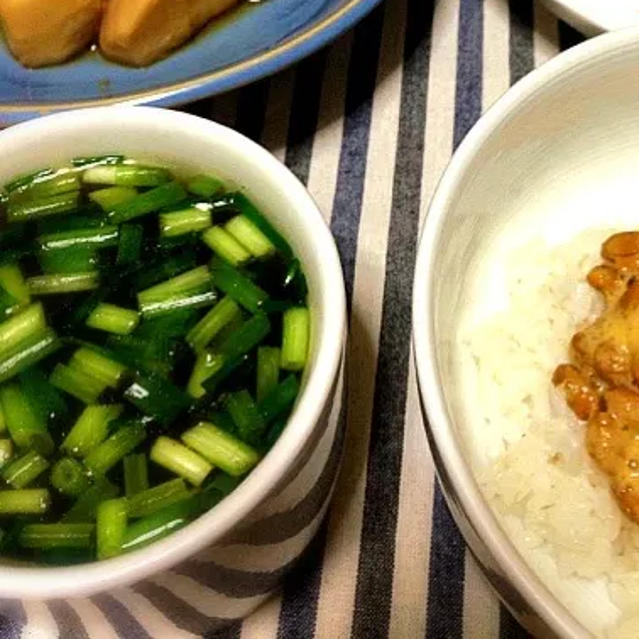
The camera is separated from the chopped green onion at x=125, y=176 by 397 mm.
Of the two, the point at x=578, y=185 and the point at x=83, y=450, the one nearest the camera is the point at x=83, y=450.
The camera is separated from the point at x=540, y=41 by 493 mm.
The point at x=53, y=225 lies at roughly 395 mm from the camera.
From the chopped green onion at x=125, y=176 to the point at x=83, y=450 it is 70 mm.
